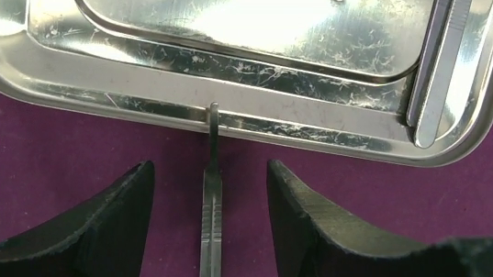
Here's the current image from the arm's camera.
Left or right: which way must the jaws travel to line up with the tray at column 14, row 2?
left
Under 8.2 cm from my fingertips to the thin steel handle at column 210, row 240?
Yep.
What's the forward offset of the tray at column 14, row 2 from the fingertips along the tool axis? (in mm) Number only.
51
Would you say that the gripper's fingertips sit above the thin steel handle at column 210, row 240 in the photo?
Yep.
